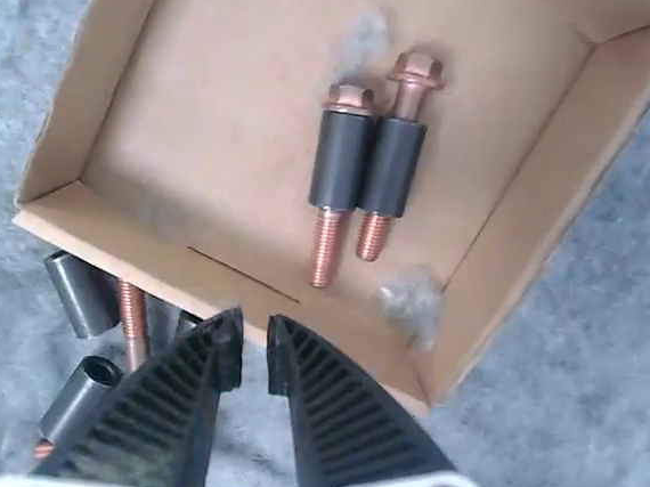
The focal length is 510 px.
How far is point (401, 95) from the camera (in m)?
0.191
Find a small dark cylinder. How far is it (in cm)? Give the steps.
Pixel: (392, 163)
Opposite edges: (380, 215), (403, 120)
Apparent size = sqrt((403 - 380)^2 + (215 - 120)^2) = 98 px
Physical size ≈ 3.5 cm
Distance from the camera = focal length * physical size / apparent size = 510 * 3.5 / 98 = 18.2 cm
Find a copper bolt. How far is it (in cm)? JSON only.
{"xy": [131, 295], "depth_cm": 19.1}
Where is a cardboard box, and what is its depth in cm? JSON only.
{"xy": [172, 159], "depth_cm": 19.8}
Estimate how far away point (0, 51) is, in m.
0.190
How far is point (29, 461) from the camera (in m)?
0.223
